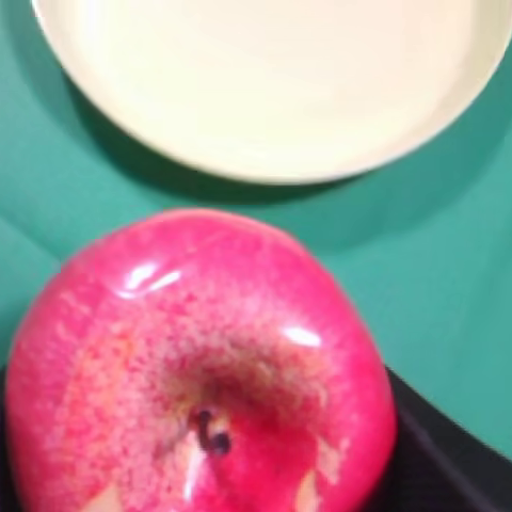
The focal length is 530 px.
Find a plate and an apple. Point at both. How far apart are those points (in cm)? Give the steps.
Plate: at (265, 91), depth ≈ 22.1 cm
Apple: at (195, 370), depth ≈ 8.5 cm
Difference across the image ≈ 9.0 cm
Depth difference = 22.1 - 8.5 = 13.6 cm
Distance = sqrt(difference across the image^2 + depth difference^2) = sqrt(9.0^2 + 13.6^2) = 16.3 cm
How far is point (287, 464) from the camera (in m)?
0.083
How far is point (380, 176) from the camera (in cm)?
21.9
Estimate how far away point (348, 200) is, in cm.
21.6
